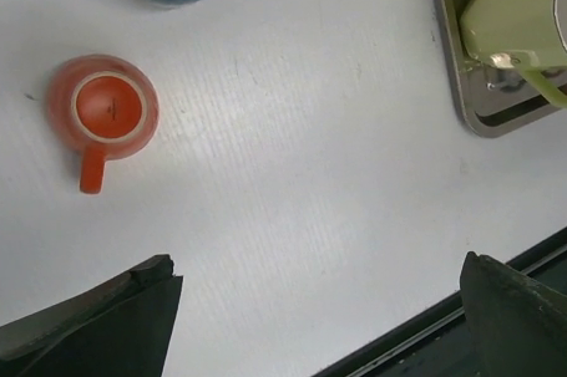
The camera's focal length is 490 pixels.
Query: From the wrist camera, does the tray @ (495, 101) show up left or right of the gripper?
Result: right
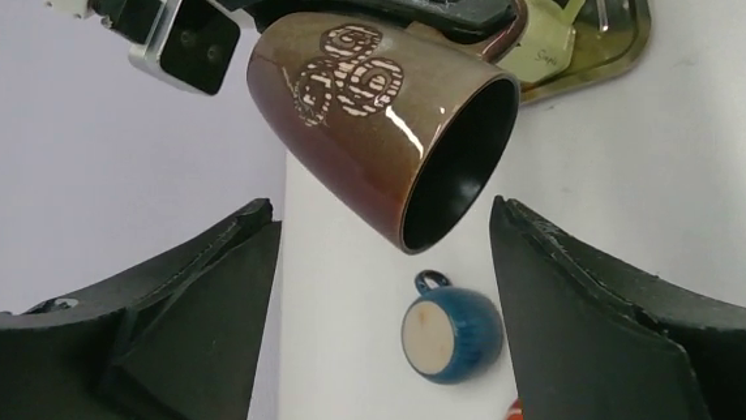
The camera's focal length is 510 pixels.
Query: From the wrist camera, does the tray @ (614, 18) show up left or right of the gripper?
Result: right
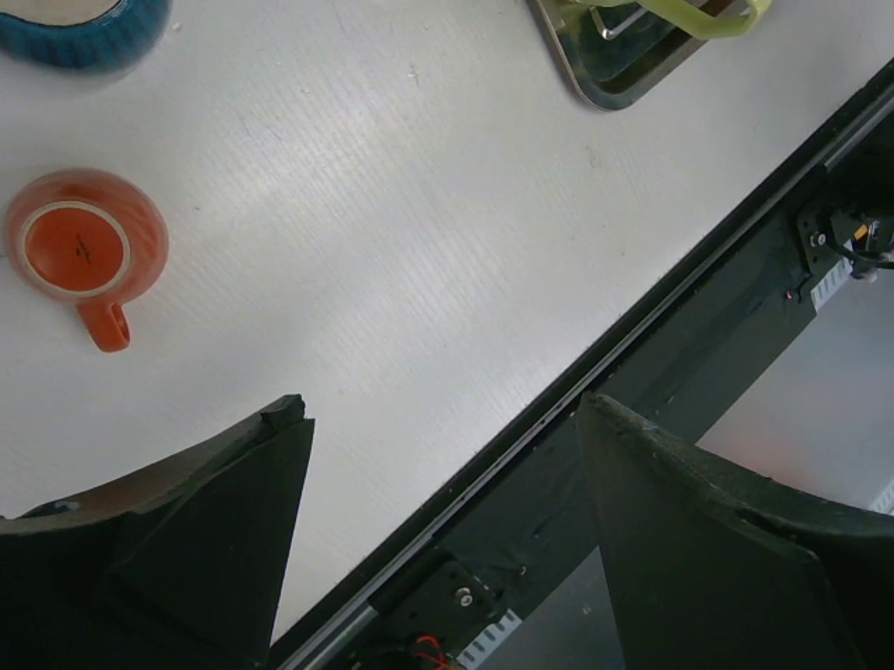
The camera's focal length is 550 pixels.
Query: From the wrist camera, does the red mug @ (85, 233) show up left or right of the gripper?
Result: left
